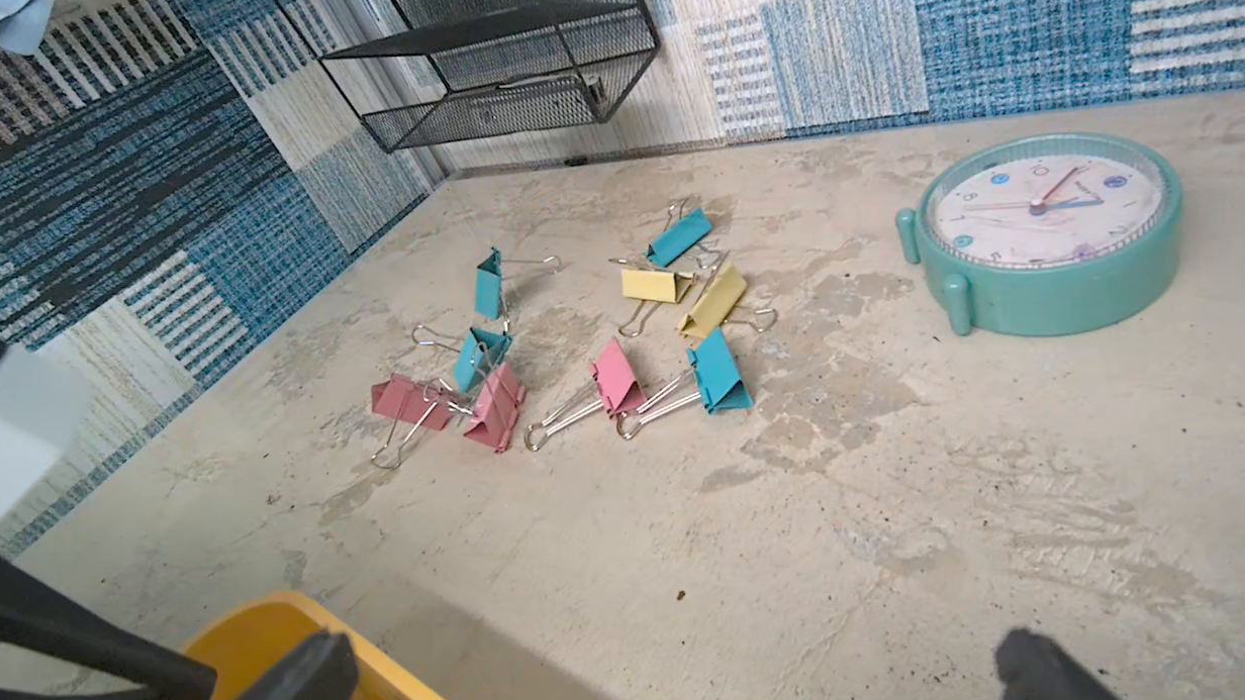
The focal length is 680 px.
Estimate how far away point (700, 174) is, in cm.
63.3
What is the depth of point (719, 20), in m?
0.62
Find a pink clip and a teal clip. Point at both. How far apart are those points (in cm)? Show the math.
Pink clip: pixel (499, 400), depth ≈ 44.4 cm
Teal clip: pixel (695, 223), depth ≈ 53.6 cm
Difference in the image plane ≈ 17.5 cm
Depth difference = 53.6 - 44.4 = 9.2 cm
Total distance = sqrt(difference in the image plane^2 + depth difference^2) = sqrt(17.5^2 + 9.2^2) = 19.8 cm
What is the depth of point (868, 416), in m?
0.35
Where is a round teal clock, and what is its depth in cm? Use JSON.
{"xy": [1039, 231], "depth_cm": 35.6}
